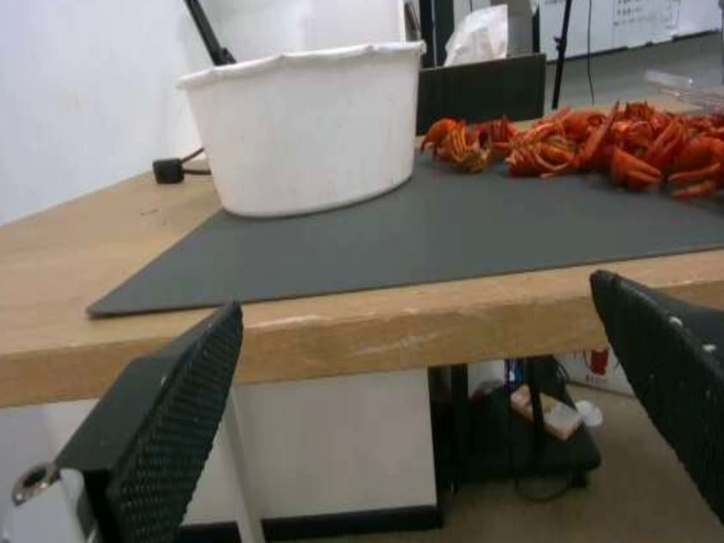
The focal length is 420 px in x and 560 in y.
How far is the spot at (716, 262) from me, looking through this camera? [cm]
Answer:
Around 18.6 cm.
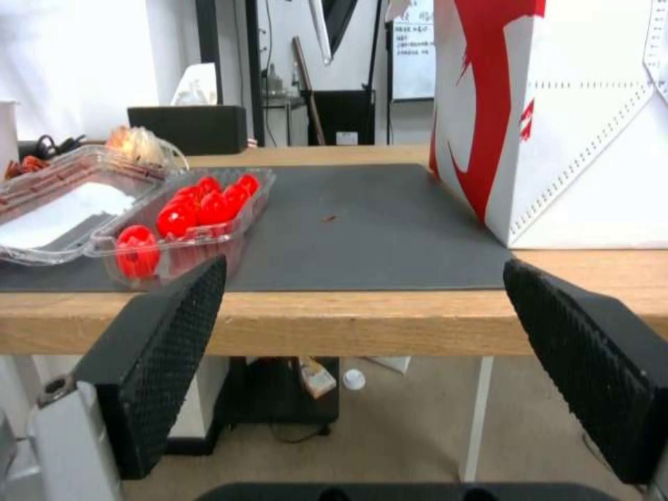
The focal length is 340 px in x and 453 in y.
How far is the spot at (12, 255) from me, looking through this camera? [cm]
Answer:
Around 21.9 cm.
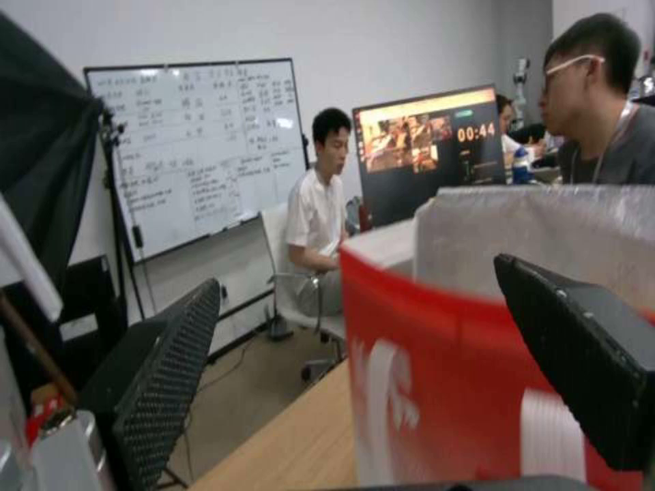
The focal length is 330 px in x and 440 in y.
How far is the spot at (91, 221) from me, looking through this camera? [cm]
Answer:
Around 203.8 cm.
